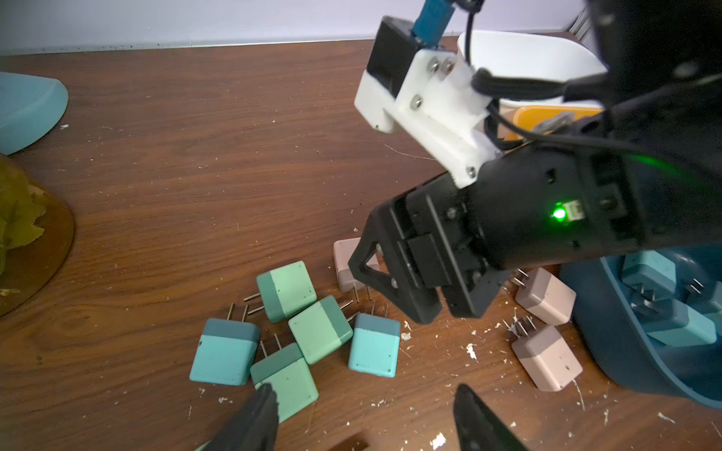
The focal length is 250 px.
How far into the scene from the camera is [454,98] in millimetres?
125

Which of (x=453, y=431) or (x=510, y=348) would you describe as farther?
(x=510, y=348)

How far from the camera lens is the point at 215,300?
242mm

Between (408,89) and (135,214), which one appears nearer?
(408,89)

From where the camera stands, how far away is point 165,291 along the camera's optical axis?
239 millimetres

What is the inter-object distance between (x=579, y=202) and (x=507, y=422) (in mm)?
226

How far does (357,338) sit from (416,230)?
0.13m

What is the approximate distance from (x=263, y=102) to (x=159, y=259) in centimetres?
23.7

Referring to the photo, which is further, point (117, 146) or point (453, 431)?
point (117, 146)

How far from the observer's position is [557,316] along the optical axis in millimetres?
259

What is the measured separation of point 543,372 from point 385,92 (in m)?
0.26

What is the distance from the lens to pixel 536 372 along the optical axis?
24.1 centimetres

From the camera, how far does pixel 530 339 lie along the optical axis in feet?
0.80

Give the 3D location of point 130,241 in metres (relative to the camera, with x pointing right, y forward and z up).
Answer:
(-0.231, 0.254, 0.004)

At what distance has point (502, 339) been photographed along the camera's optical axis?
0.27 m

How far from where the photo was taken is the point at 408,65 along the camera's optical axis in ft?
0.40

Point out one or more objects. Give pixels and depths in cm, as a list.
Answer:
- mint plug [284,378]: 20.2 cm

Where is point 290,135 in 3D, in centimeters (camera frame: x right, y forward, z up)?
(-9.6, 33.9, 13.7)
